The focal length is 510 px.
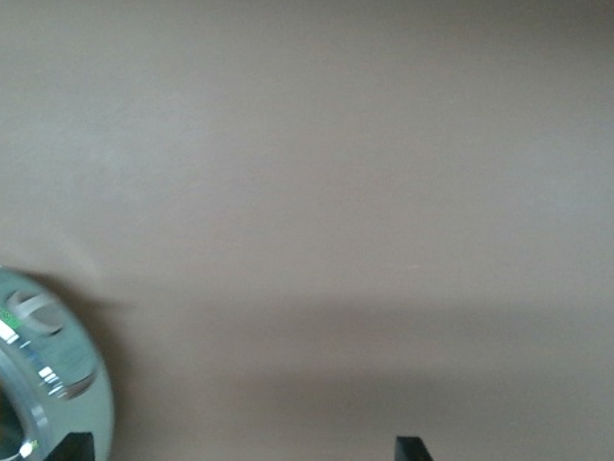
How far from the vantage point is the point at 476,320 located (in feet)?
1.505

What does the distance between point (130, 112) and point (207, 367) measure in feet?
0.752

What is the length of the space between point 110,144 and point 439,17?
30.2 centimetres

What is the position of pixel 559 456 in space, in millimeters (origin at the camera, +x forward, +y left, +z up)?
(467, -233, -209)

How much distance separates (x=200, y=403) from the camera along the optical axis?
43.9 centimetres

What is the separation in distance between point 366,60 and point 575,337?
31.0cm

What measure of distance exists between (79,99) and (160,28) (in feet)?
0.298

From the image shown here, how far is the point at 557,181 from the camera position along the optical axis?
464 mm

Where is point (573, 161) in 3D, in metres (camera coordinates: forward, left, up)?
(0.465, -0.235, 0.060)

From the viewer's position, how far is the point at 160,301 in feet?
1.428

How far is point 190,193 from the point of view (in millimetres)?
437

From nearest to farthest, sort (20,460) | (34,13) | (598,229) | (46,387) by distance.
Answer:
(46,387)
(20,460)
(34,13)
(598,229)

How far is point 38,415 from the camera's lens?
302 millimetres

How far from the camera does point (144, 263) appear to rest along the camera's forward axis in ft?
1.424

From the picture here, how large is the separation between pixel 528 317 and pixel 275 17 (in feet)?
1.129

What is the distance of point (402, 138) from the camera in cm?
45.2

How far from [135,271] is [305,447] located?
0.217m

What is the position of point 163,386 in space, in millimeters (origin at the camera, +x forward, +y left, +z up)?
(436, 127, -137)

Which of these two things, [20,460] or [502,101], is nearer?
[20,460]

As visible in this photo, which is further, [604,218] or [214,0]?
[604,218]

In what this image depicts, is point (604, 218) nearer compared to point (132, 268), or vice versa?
point (132, 268)

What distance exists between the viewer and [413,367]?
1.491 ft

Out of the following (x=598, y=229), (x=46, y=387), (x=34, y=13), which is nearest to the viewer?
(x=46, y=387)
